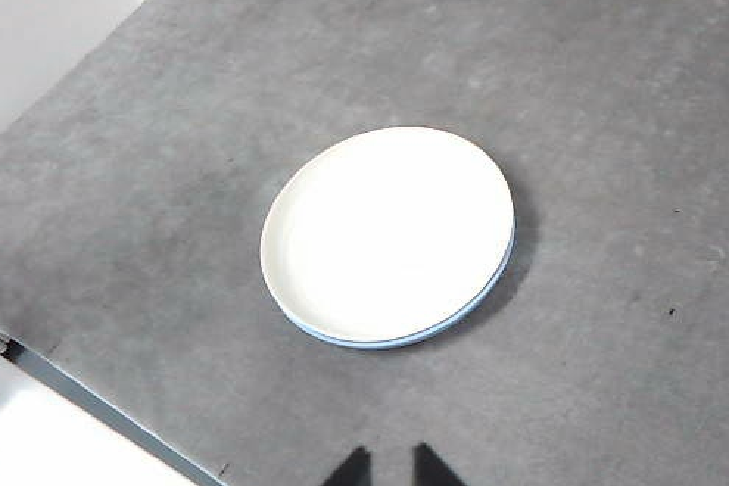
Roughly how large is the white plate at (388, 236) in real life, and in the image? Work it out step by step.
True size: about 19.9 cm
Edges: (272, 295), (504, 179)
Size in the image = sqrt((504 - 272)^2 + (295 - 179)^2) = 259 px
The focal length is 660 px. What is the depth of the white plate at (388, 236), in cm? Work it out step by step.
Distance = focal length * true size / size in the image = 660 * 19.9 / 259 = 50.7 cm
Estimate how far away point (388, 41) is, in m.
0.691
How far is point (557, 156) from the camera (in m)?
0.549
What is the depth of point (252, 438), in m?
0.481
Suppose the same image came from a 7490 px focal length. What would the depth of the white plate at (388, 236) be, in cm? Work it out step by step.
Distance = focal length * true size / size in the image = 7490 * 19.9 / 259 = 575.5 cm
